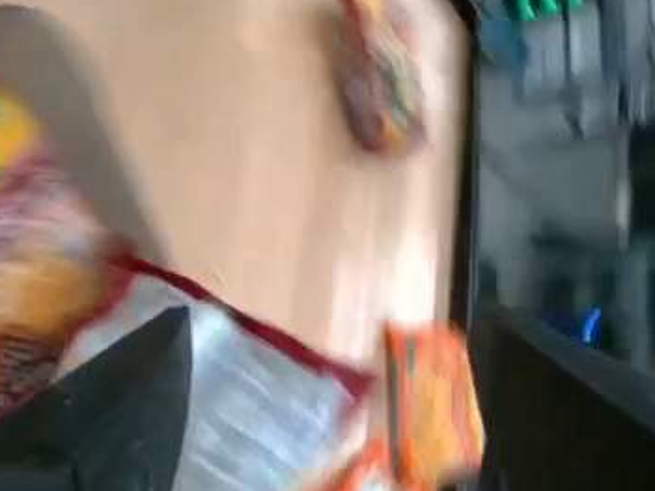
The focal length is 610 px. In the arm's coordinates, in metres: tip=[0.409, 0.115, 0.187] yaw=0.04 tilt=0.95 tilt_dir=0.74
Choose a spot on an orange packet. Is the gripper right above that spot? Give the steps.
Orange packet: pixel (435, 426)
Going straight down, the gripper lands at: (3, 348)
Gap right in the picture ≈ 0.382 m
Gap up in the picture ≈ -0.058 m
Picture right, in the arm's axes = (cos(yaw), sin(yaw)) = (cos(0.04), sin(0.04)) = (0.999, 0.040)
Picture up, in the arm's axes = (-sin(yaw), cos(yaw)) = (-0.040, 0.999)
Move = gap right × picture right + gap up × picture up = 0.382 × (0.999, 0.040) + (-0.058) × (-0.040, 0.999) = (0.384, -0.043) m
New position = tip + move = (0.409, 0.115) + (0.384, -0.043) = (0.793, 0.072) m
Length of the move = √(0.384² + (-0.043)²) = 0.386 m
Lined up (within 0.02 m)? 0.386 ≥ 0.02, so no
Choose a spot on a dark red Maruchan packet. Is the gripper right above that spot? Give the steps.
Dark red Maruchan packet: pixel (377, 70)
Going straight down, the gripper lands at: (3, 348)
Gap right in the picture ≈ 0.290 m
Gap up in the picture ≈ 0.218 m
Picture right, in the arm's axes = (cos(yaw), sin(yaw)) = (cos(0.04), sin(0.04)) = (0.999, 0.040)
Picture up, in the arm's axes = (-sin(yaw), cos(yaw)) = (-0.040, 0.999)
Move = gap right × picture right + gap up × picture up = 0.290 × (0.999, 0.040) + 0.218 × (-0.040, 0.999) = (0.281, 0.229) m
New position = tip + move = (0.409, 0.115) + (0.281, 0.229) = (0.690, 0.344) m
Length of the move = √(0.281² + 0.229²) = 0.362 m
Lined up (within 0.02 m)? 0.362 ≥ 0.02, so no
